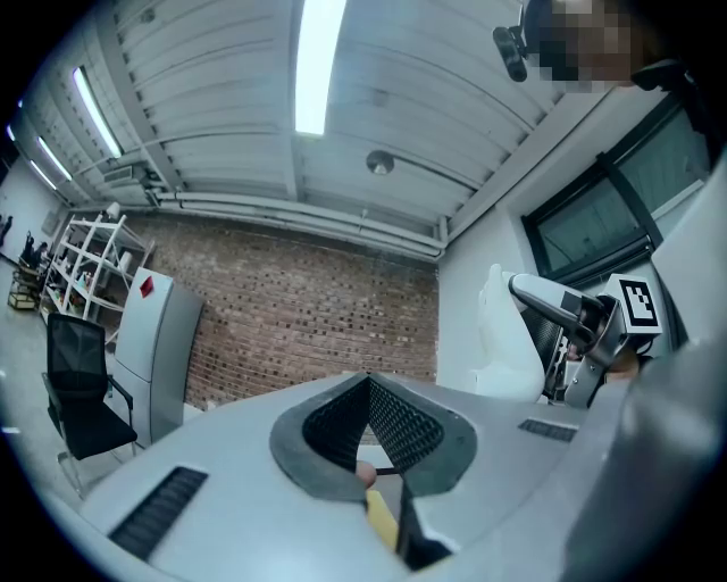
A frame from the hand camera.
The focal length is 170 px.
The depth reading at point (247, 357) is 1.36 m.
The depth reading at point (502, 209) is 1.22 m.
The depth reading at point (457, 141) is 1.02 m.
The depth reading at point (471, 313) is 1.46 m.
